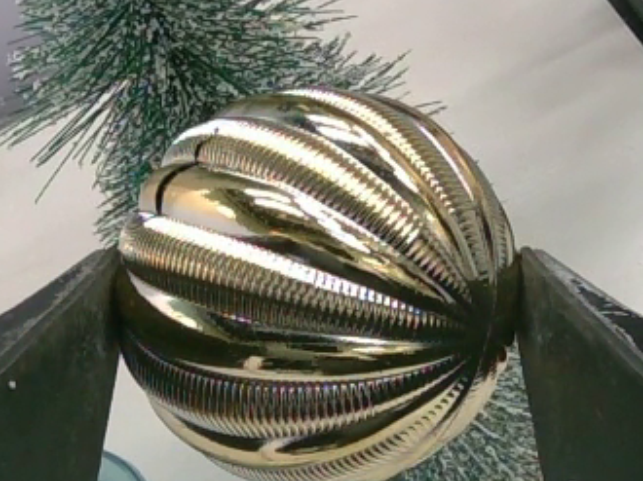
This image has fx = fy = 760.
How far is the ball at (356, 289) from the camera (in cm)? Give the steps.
Physical size ~ 6.7 cm
Edges: (137, 289), (517, 289)
Size in pixels = 517 - 137 = 380 px
Distance = focal length * physical size / size in pixels = 760 * 6.7 / 380 = 13.4 cm
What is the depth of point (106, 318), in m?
0.126
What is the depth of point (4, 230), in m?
0.716
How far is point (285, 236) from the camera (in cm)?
12.5
